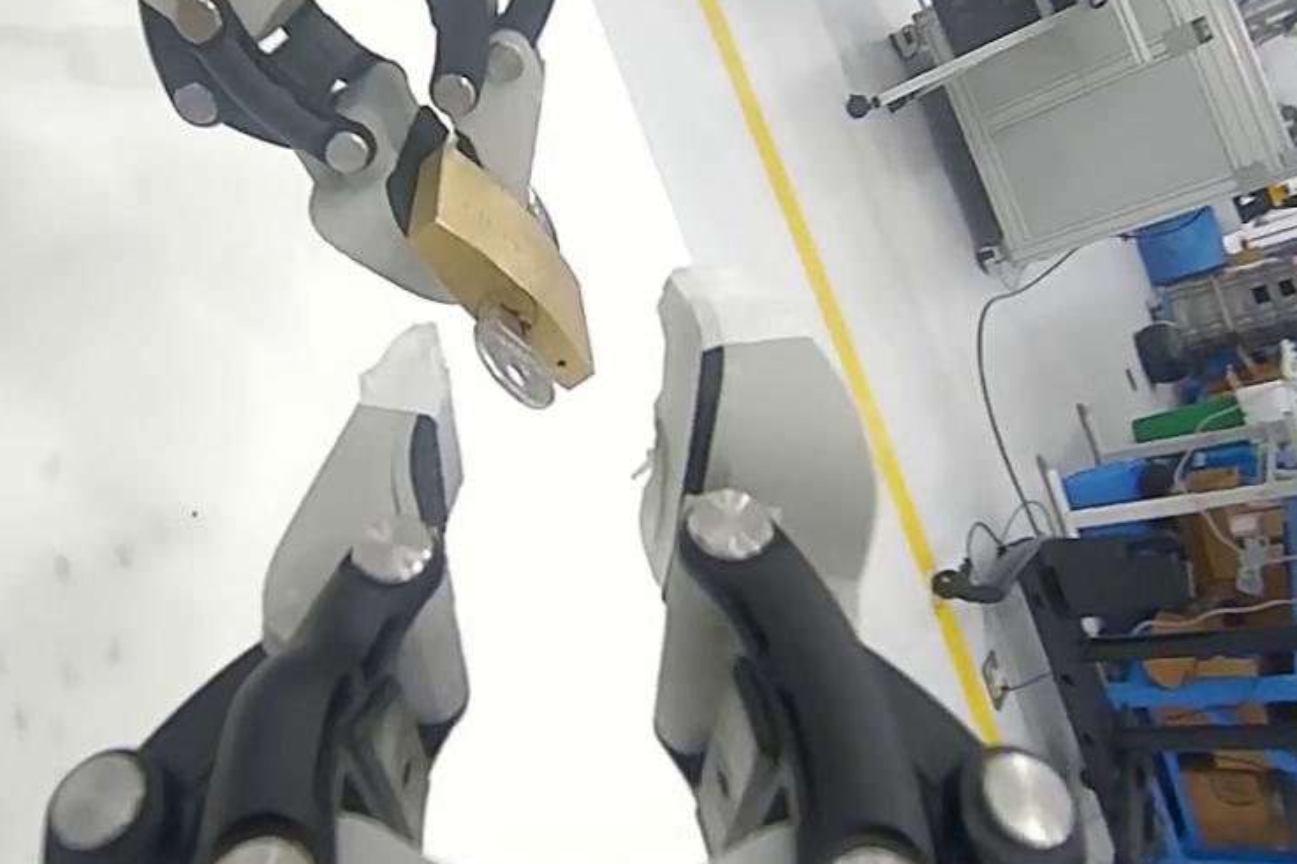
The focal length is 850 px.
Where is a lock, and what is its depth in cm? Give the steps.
Position in the image: (495, 248)
Endpoints: (418, 179), (591, 352)
Span in pixels = sqrt((591 - 418)^2 + (352 - 179)^2) = 245 px
Real span: about 5.0 cm
Distance from the camera = focal length * real span / span in pixels = 850 * 5.0 / 245 = 17.3 cm
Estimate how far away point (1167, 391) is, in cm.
453.9
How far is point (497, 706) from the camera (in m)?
0.333
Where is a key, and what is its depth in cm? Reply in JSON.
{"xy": [514, 361], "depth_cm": 17.8}
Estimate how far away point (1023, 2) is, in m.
2.411
